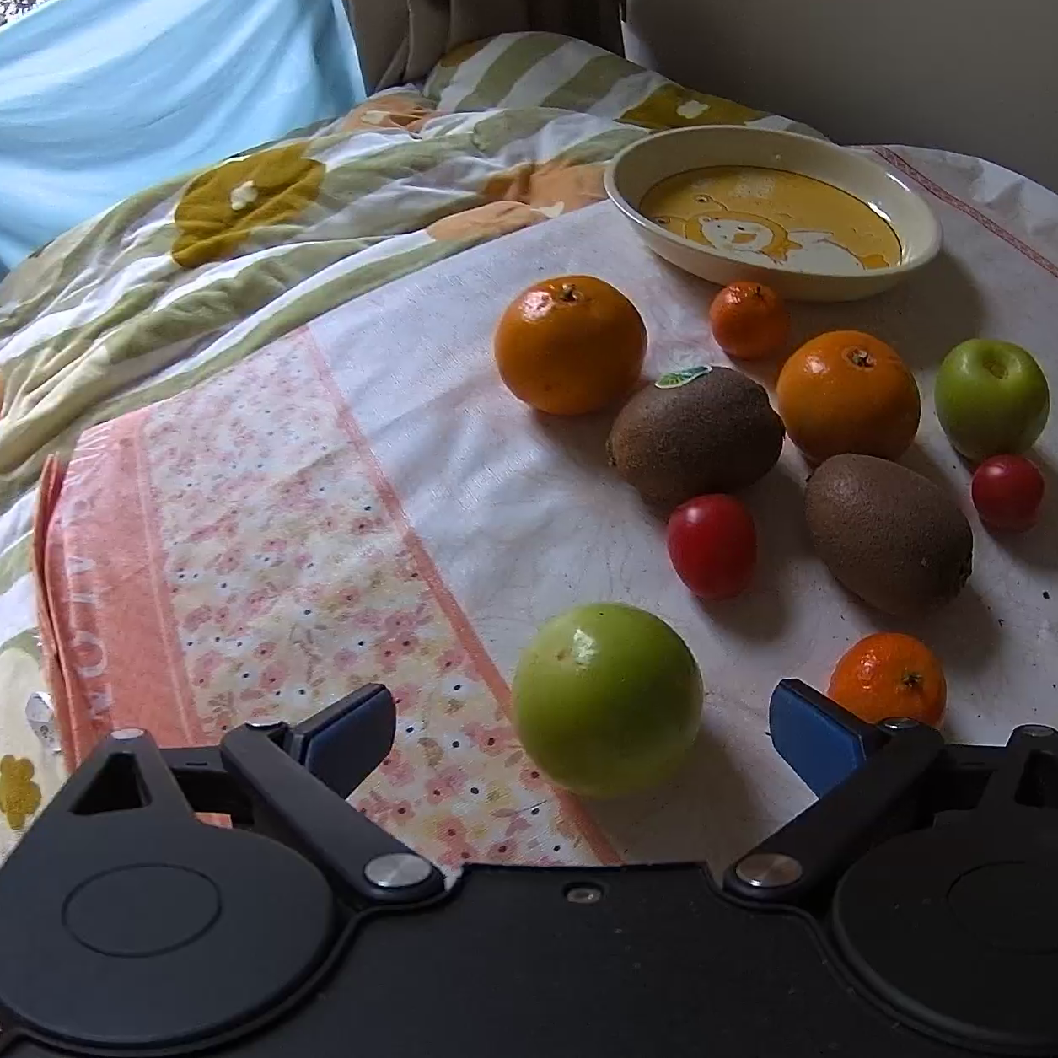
### Which side of the image, right or left, is farther from the bowl at (727,226)?
left

### If the bowl at (727,226) slid sideways at a constant speed, which way, right or left, would get it out of the photo sooner?
right

